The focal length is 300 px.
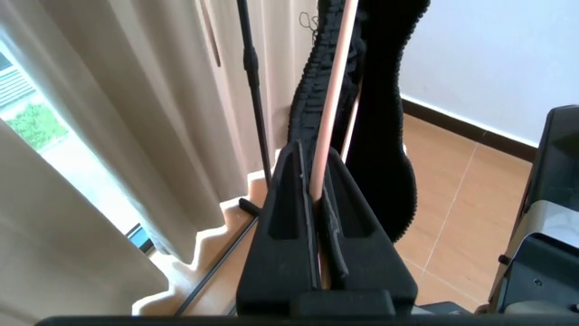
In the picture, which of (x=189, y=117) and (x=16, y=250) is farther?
(x=189, y=117)

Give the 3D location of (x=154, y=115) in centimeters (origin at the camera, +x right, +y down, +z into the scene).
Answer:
(-33.3, -12.4, 74.6)

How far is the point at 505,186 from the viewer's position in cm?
141.2

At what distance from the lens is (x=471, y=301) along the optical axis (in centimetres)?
110.4

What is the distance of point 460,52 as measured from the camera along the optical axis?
4.488 ft

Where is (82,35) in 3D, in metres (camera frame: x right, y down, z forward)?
(-0.369, -0.234, 0.533)

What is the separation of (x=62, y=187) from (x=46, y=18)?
33.4 centimetres

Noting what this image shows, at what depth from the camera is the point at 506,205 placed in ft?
4.41

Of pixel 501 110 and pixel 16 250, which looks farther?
pixel 501 110

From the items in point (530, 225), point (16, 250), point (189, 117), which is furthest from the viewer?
point (189, 117)

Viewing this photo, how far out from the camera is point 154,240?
1041 millimetres

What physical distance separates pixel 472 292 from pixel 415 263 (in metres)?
0.22

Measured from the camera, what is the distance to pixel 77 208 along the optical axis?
678mm

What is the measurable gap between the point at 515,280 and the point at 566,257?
0.06 metres

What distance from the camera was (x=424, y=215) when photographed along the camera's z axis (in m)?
1.34

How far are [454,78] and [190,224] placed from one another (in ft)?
4.66

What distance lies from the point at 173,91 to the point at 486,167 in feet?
4.96

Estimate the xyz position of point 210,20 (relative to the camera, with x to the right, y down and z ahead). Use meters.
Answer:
(-0.191, -0.365, 0.744)

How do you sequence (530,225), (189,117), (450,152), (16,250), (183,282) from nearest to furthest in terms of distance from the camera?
(530,225)
(16,250)
(189,117)
(183,282)
(450,152)

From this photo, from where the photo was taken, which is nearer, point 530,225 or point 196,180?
point 530,225

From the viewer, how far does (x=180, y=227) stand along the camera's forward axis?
3.452ft

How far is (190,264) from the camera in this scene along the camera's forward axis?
119.5 cm

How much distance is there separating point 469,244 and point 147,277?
1.28 metres
